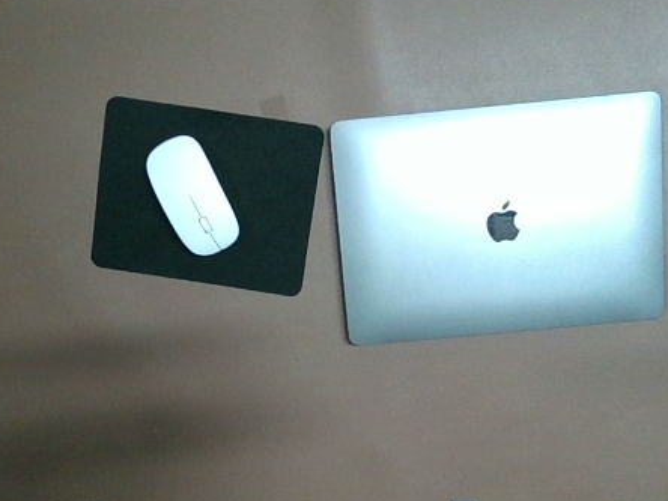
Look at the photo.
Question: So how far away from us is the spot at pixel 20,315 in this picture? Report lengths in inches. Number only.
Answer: 22.0

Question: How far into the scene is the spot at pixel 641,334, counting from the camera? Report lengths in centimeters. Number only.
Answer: 56.4

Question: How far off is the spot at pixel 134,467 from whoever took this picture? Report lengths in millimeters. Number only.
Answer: 567

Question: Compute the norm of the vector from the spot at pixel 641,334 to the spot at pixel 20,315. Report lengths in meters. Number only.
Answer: 0.606

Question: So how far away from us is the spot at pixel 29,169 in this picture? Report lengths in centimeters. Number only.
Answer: 55.1

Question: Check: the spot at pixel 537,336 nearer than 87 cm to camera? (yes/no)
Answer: Yes.

